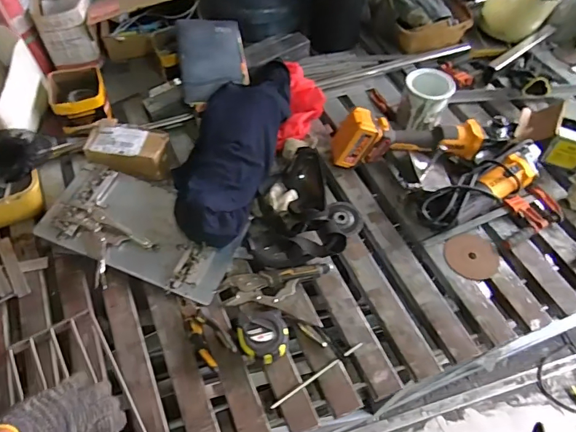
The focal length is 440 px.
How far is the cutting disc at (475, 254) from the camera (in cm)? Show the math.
Edges: (443, 257), (499, 257)
Actual size parallel to the image plane ≈ 10.8 cm
Size in pixels = 499 − 443 = 56 px
Distance = focal length × actual size ÷ size in pixels = 440 × 10.8 ÷ 56 = 84.9 cm
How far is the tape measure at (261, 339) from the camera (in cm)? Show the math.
Edges: (264, 308), (264, 364)
Actual size parallel to the image plane ≈ 9.5 cm
Size in pixels = 364 − 308 = 56 px
Distance = focal length × actual size ÷ size in pixels = 440 × 9.5 ÷ 56 = 74.6 cm
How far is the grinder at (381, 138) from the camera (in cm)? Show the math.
Edges: (330, 140), (484, 129)
Actual size parallel to the image plane ≈ 32.8 cm
Size in pixels = √((484 − 330)² + (140 − 129)²) = 154 px
Distance = focal length × actual size ÷ size in pixels = 440 × 32.8 ÷ 154 = 93.7 cm
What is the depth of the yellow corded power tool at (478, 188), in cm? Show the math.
Edges: (418, 217), (538, 157)
Actual size parallel to the image plane ≈ 27.1 cm
Size in pixels = √((538 − 418)² + (217 − 157)²) = 134 px
Distance = focal length × actual size ÷ size in pixels = 440 × 27.1 ÷ 134 = 89.0 cm
